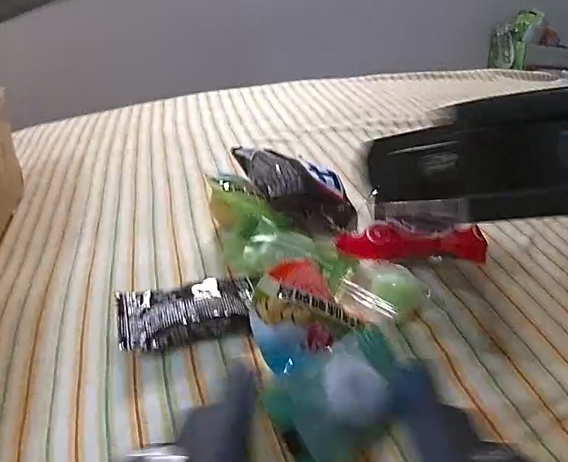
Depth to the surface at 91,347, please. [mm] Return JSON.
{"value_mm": 134}
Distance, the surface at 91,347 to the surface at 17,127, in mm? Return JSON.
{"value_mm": 726}
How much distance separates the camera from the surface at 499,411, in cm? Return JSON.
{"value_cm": 10.7}
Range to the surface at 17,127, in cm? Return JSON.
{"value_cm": 68.7}
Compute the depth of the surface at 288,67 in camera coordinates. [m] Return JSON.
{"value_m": 0.789}
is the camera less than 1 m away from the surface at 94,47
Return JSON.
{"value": true}
